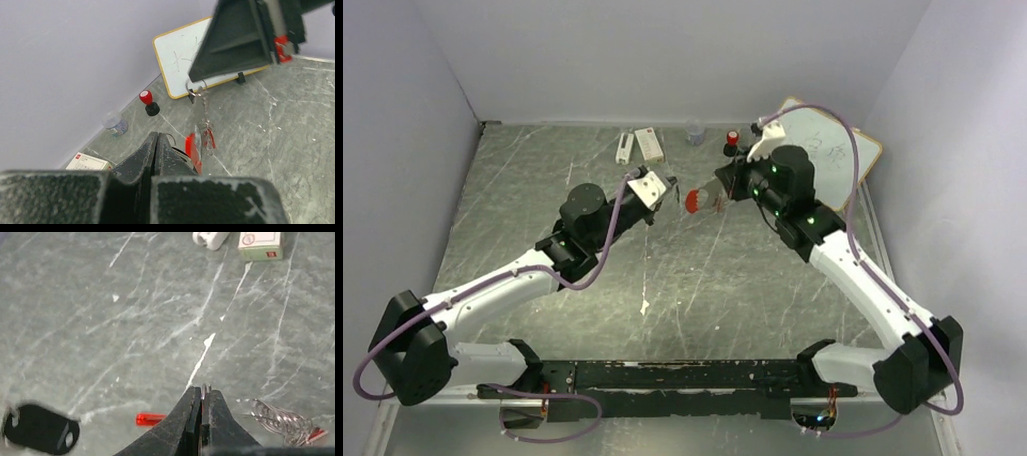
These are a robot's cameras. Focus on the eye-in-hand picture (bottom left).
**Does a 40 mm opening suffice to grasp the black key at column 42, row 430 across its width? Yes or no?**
yes

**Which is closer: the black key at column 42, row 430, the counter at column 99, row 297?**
the black key

